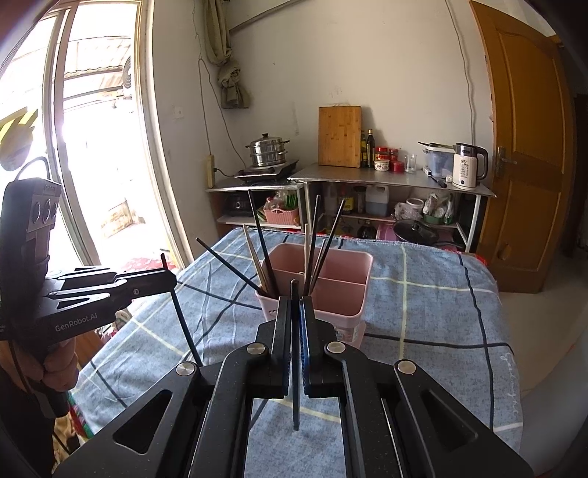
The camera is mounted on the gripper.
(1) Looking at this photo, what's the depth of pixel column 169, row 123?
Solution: I'd say 1.120 m.
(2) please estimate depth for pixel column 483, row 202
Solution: Depth: 0.966 m.
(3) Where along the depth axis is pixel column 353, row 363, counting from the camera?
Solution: That's 0.068 m.
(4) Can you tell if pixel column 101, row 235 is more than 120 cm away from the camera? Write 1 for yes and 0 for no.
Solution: 1
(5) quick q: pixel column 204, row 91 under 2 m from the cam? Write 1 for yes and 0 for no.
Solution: 1
